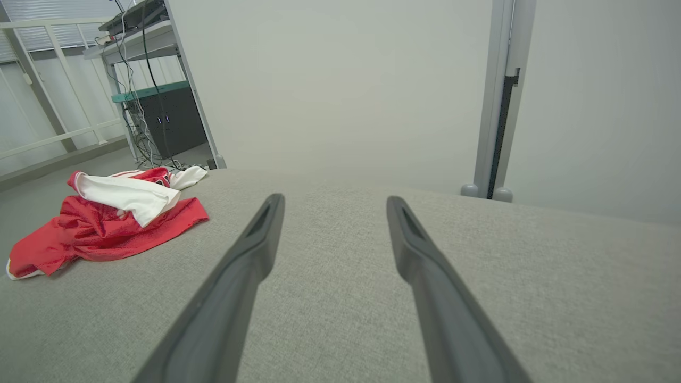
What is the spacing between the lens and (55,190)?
66.09 inches

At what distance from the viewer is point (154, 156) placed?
1897 millimetres

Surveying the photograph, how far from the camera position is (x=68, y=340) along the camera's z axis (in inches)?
9.10

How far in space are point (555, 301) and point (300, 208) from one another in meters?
0.30

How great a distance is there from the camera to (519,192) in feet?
1.93

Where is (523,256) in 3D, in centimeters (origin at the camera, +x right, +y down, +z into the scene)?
(18.1, 6.6, 25.0)

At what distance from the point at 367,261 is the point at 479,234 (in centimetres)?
13.1

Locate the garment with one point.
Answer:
(100, 228)

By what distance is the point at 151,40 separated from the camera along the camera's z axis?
3.711ft

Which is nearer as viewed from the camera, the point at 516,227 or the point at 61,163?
the point at 516,227

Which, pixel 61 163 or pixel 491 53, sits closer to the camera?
pixel 491 53

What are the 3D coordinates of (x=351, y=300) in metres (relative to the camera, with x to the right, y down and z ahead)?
(0.011, 0.097, 0.227)

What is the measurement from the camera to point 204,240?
0.34 m

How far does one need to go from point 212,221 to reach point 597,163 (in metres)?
0.70

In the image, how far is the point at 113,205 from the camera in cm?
34.6

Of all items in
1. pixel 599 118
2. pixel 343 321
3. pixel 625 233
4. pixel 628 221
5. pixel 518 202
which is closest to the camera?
pixel 343 321

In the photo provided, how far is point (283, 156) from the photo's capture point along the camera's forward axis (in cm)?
93.0

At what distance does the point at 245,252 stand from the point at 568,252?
0.31m
